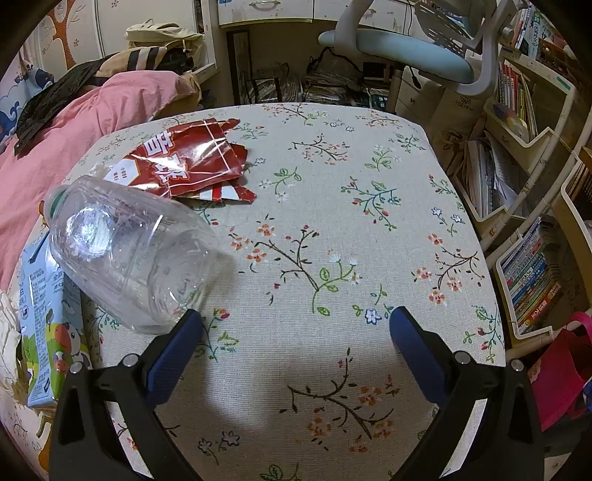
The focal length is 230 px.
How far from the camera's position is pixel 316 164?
0.181 m

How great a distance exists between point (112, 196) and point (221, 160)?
3.71 inches

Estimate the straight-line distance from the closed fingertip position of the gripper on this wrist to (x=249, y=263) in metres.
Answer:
0.039

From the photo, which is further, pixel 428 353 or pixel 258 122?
pixel 258 122

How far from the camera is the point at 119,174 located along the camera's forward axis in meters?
0.136

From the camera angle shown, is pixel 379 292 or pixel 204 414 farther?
pixel 379 292

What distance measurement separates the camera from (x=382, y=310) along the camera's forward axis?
0.366 ft

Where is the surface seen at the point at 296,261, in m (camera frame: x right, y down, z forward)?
(0.001, 0.007, 0.130)

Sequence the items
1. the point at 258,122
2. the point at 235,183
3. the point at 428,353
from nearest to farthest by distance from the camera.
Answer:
the point at 428,353
the point at 235,183
the point at 258,122

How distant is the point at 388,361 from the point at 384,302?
0.032m

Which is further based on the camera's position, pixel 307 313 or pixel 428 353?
pixel 307 313

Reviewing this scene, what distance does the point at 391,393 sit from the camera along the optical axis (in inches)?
3.43

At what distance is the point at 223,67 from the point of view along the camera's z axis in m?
0.796

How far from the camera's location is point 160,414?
0.258 feet

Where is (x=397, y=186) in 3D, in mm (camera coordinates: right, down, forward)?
(82, -50, 166)

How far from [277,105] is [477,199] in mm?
715

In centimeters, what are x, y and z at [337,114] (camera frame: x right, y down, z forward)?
(5.0, -16.1, 23.7)

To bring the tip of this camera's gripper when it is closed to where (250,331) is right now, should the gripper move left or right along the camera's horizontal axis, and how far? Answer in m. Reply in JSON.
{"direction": "left", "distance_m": 0.024}

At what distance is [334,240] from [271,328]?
64 mm

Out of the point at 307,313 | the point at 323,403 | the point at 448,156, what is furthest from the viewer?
the point at 448,156

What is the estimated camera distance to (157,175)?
0.476 feet

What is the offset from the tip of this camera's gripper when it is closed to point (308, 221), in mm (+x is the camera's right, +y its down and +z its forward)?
(7, -54, 18)

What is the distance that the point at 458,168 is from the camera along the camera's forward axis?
65.0cm

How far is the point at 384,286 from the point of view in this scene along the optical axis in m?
0.120

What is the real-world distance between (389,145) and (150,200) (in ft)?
0.708

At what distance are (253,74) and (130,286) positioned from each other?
155.4cm

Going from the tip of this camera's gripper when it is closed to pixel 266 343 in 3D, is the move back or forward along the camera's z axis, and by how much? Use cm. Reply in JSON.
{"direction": "back", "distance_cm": 2.5}
